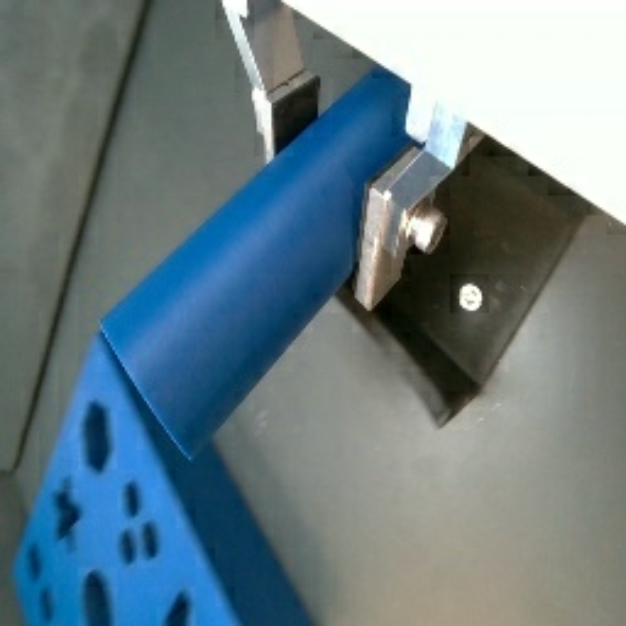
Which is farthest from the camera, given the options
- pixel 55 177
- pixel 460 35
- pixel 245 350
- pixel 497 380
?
pixel 55 177

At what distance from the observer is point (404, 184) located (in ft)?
0.375

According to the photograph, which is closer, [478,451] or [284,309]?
[284,309]

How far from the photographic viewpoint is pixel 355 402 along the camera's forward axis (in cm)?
23.1

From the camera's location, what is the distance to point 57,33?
1.113 feet

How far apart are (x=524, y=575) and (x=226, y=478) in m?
0.189

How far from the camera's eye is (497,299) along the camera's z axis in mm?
184

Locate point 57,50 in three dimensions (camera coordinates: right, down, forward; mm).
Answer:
(-225, -181, 344)

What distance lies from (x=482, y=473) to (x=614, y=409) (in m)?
0.060

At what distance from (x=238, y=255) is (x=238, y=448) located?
0.190m

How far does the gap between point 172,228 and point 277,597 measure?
0.751 feet

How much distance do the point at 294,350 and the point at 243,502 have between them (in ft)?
0.303

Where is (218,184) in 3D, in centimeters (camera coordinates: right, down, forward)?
(-6.7, -7.6, 29.8)

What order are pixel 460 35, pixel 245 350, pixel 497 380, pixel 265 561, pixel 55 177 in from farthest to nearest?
pixel 55 177
pixel 265 561
pixel 497 380
pixel 245 350
pixel 460 35

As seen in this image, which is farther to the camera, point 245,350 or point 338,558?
point 338,558

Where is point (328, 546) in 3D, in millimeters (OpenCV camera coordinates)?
(15, 109, 239)

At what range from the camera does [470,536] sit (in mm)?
195

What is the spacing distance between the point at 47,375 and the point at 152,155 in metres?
0.249

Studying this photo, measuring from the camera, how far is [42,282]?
1.345 feet

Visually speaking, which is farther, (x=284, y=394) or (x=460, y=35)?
(x=284, y=394)

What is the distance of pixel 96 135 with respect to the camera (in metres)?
0.373

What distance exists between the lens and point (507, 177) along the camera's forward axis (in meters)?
0.183

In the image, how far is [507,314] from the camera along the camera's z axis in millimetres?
181
